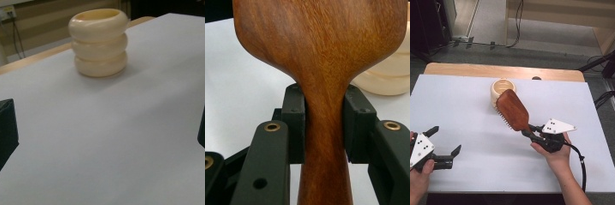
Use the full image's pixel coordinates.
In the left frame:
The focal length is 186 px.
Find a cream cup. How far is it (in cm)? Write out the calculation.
Location: (99, 44)
Edges: (71, 42), (126, 42)
Apparent span = 126 - 71 = 55 px
Physical span ≈ 9.7 cm
Depth = focal length × physical span / apparent span = 186 × 9.7 / 55 = 32.8 cm
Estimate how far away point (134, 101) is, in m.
0.277
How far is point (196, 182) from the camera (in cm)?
17.0
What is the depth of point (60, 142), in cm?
23.1
